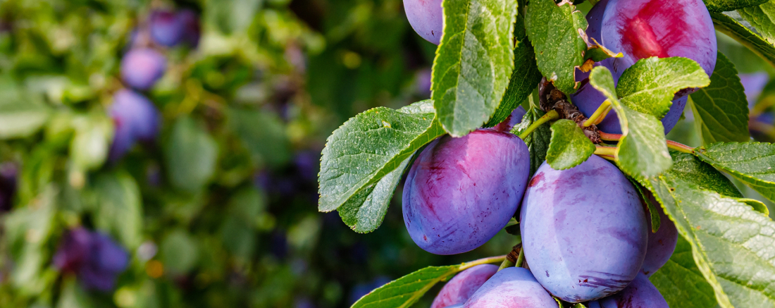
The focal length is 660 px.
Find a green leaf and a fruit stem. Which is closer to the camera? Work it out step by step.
Green leaf: at (372, 151), depth ≈ 22.3 cm
Fruit stem: at (481, 261), depth ≈ 26.7 cm
Comparison: 22.3 < 26.7
Closer: green leaf
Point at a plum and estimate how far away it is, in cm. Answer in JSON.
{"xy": [583, 230], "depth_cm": 20.7}
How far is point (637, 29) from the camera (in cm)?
22.1
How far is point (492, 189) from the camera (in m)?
0.223
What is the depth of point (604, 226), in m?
0.206
